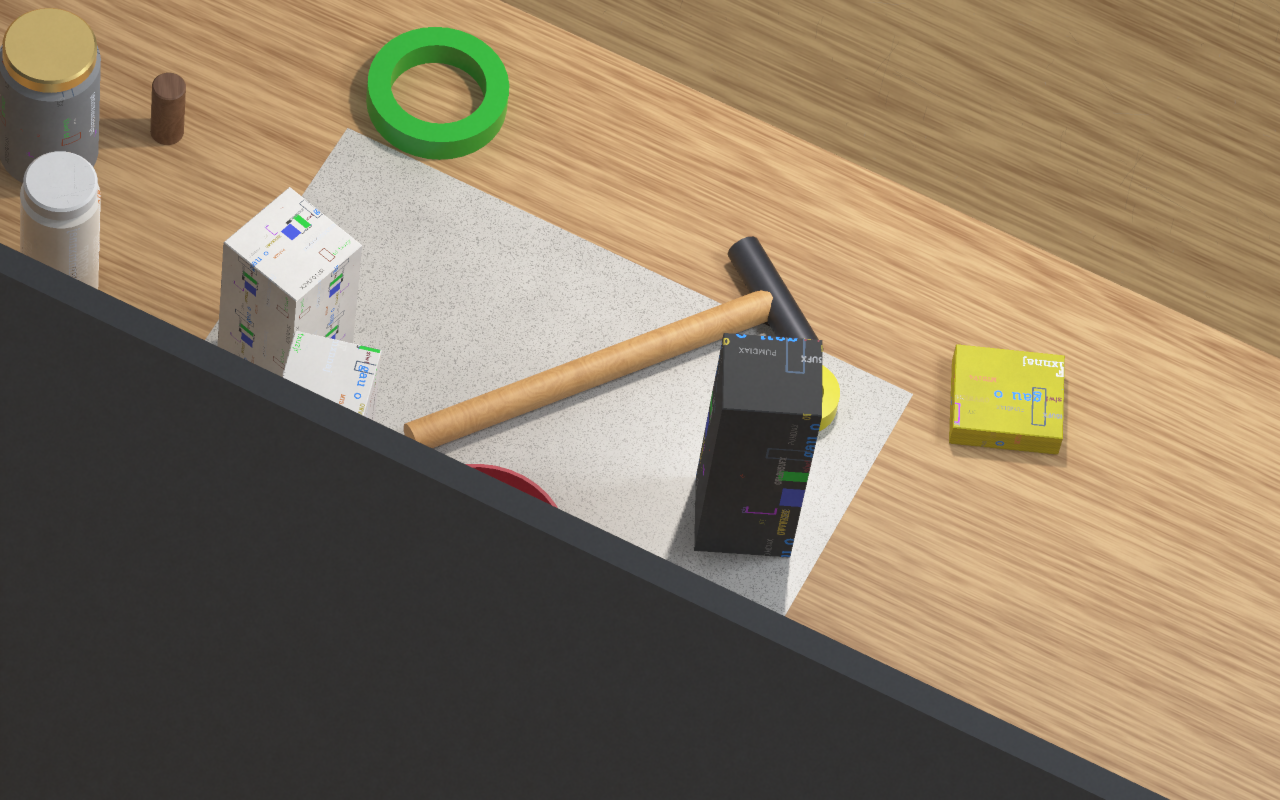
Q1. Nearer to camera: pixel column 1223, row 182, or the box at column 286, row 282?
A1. The box at column 286, row 282.

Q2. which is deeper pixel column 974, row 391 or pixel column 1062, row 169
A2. Pixel column 1062, row 169.

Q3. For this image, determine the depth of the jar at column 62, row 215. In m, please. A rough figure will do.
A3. 4.3 m.

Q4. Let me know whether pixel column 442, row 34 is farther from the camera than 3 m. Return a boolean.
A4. True

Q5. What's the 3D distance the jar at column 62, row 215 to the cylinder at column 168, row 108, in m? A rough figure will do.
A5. 0.2 m.

